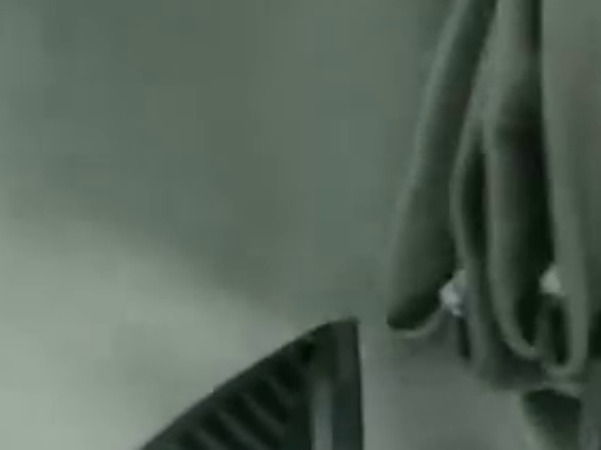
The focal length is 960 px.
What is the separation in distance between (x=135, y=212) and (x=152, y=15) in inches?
1.09

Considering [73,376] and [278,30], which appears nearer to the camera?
[278,30]

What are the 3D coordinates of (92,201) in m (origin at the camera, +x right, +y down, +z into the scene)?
(-0.028, -0.003, 0.135)

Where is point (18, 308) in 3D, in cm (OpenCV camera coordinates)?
(-4.0, 1.2, 14.3)

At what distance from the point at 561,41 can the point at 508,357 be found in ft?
0.143

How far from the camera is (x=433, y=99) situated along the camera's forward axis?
117 millimetres

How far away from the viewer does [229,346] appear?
0.456 ft

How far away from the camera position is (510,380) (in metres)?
0.130

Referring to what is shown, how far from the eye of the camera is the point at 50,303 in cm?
14.2

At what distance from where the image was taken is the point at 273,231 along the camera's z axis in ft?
0.428

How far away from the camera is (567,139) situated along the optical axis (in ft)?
0.377

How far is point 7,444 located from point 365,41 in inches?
3.27

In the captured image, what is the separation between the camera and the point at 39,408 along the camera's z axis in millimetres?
149

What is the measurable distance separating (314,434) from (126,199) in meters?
0.041

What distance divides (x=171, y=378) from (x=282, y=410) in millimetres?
31

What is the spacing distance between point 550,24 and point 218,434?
0.061 metres

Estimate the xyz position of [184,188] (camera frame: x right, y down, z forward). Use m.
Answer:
(-0.015, -0.005, 0.131)

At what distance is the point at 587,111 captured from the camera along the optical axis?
114 millimetres

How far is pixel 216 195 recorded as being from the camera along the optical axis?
13.0cm

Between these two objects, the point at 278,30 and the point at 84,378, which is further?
the point at 84,378

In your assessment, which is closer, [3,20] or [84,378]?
[3,20]
